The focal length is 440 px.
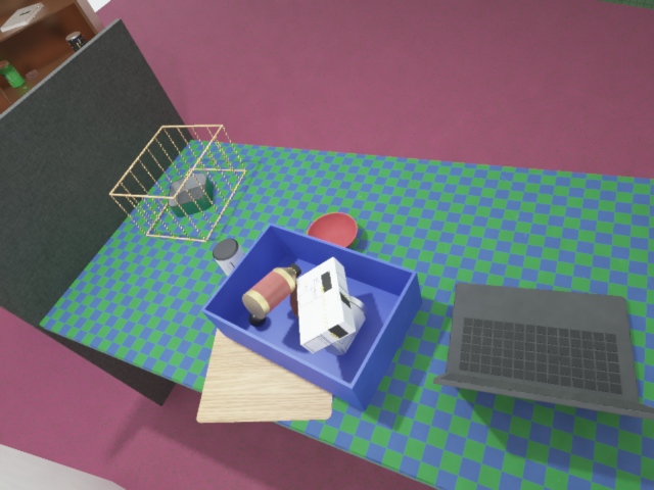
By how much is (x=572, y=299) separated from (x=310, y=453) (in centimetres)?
98.4

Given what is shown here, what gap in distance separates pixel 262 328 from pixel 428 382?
0.390 meters

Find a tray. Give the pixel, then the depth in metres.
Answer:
(194,192), 1.396 metres

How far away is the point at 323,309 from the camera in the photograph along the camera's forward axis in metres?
0.840

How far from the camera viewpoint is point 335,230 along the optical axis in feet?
3.740

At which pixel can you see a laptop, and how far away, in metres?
(544, 347), 0.817 metres

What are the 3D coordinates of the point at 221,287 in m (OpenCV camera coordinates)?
(-0.232, 0.093, 0.965)

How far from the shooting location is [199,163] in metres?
1.438

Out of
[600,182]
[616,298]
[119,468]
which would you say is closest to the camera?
[616,298]

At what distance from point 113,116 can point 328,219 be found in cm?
73.1

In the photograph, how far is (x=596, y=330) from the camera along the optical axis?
2.670 feet

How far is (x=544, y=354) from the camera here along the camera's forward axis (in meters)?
0.810

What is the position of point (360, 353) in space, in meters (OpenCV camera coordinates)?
(0.069, 0.225, 0.913)

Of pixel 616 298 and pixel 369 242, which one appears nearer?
pixel 616 298

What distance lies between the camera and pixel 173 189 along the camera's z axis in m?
1.381

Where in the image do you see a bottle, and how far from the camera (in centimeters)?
[271,290], 88.6 centimeters

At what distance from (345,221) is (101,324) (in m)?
0.693

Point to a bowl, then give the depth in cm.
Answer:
(334, 229), 114.0 cm

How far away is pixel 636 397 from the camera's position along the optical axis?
0.731m

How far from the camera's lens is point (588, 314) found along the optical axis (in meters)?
0.835
